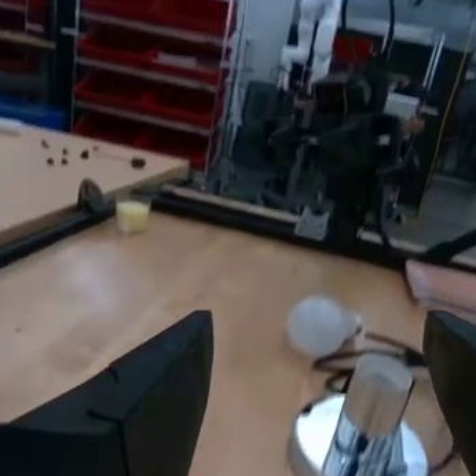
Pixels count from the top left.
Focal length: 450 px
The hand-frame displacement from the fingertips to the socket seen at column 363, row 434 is 4.8 cm to the right, 16.5 cm down and 14.4 cm forward.
